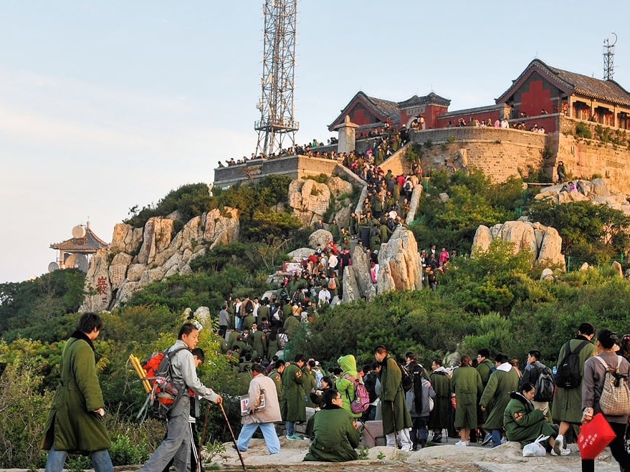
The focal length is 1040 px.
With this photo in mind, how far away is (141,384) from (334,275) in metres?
17.1

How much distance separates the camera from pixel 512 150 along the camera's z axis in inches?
1764

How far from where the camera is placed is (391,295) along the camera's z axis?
33.0 metres

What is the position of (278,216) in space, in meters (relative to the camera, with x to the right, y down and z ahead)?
(-1.55, -0.82, 44.44)

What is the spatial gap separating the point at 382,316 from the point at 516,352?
6472 mm

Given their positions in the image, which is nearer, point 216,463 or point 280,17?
point 216,463

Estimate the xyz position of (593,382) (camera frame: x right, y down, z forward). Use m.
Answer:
(2.65, 1.40, 9.91)

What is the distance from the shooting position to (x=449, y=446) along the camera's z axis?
14.0 meters

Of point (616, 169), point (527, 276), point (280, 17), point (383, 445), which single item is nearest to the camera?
point (383, 445)

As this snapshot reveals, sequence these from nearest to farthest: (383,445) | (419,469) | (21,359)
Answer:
(419,469)
(383,445)
(21,359)

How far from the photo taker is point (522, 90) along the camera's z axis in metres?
48.4

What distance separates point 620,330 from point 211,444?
37.8 ft

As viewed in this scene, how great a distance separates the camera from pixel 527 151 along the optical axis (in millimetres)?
45086

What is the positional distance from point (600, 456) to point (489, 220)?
26558mm

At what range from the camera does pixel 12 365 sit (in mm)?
15460

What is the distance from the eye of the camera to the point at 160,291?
41.7 metres

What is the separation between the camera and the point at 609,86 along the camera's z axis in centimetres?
5119

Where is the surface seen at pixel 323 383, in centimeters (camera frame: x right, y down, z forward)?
(16, 267, 1900)

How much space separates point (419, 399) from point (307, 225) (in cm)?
2907

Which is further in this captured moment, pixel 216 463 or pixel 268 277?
pixel 268 277

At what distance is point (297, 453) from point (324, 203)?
1218 inches

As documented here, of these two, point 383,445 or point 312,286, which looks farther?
point 312,286

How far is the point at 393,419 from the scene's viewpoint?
15124 mm
